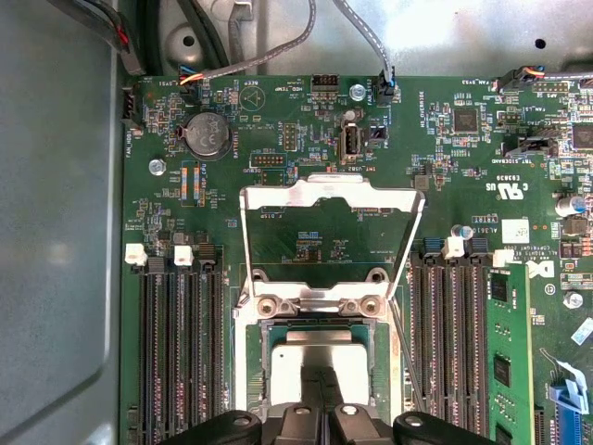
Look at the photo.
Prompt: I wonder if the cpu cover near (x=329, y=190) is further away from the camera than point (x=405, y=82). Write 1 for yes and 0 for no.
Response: 0

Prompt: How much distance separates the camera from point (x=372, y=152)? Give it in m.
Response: 0.172 meters.

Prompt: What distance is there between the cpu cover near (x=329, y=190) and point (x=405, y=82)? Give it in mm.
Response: 92 millimeters.

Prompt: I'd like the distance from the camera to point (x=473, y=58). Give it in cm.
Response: 19.0 centimeters.

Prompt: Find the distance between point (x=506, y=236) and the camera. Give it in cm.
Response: 17.1 centimeters.

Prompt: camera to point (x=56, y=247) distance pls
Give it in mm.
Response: 126 millimeters.

